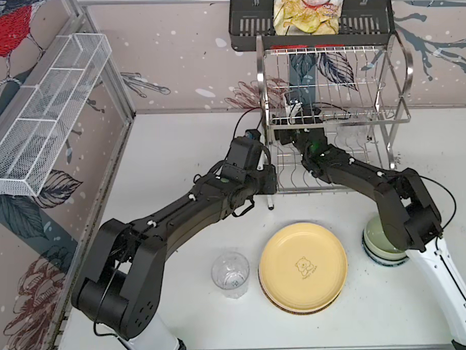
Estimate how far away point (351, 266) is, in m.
0.90
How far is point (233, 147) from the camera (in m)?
0.72
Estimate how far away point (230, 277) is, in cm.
87.2
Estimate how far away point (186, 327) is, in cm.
81.5
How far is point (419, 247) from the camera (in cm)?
66.4
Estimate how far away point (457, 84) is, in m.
1.22
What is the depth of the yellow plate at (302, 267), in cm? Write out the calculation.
Edges: (257, 267), (348, 267)
Physical size ≈ 20.8 cm
Size in pixels = 348 - 257 = 91 px
Focal length ≈ 370 px
Depth = focal length × physical size / size in pixels = 370 × 20.8 / 91 = 84.6 cm
